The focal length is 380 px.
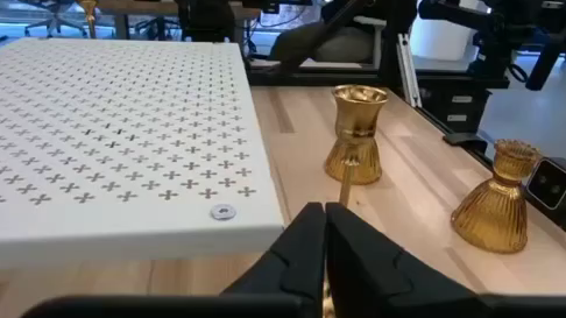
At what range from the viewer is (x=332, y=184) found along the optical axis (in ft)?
1.538

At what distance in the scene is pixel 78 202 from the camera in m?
0.170

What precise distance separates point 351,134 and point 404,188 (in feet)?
0.874

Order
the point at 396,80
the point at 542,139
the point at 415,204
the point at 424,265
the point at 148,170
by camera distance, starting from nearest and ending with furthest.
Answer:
the point at 424,265
the point at 148,170
the point at 415,204
the point at 396,80
the point at 542,139

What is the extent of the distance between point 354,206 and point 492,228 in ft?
0.464

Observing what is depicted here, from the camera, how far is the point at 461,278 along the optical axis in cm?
34.3

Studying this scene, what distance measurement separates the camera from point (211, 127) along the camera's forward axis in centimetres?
25.0

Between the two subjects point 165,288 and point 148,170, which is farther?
point 165,288

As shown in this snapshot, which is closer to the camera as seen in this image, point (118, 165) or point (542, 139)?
point (118, 165)

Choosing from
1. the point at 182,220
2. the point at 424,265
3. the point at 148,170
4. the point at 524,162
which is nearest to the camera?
the point at 424,265

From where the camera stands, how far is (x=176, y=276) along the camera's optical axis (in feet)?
1.080

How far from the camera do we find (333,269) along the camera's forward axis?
91 mm

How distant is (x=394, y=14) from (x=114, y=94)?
0.652 meters

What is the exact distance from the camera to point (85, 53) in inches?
15.03

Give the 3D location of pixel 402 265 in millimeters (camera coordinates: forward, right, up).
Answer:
(68, 22, -19)

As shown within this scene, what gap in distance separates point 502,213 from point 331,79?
1.683 feet

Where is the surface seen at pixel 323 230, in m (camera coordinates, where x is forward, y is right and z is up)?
(0.086, 0.009, -0.016)

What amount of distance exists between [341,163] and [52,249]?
367 mm

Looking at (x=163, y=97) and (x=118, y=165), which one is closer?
(x=118, y=165)

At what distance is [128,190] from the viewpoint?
0.181 meters

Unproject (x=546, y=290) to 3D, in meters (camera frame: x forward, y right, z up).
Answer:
(0.333, 0.239, -0.119)

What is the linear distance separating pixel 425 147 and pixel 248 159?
43.3 centimetres

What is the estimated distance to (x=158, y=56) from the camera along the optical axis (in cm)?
38.7
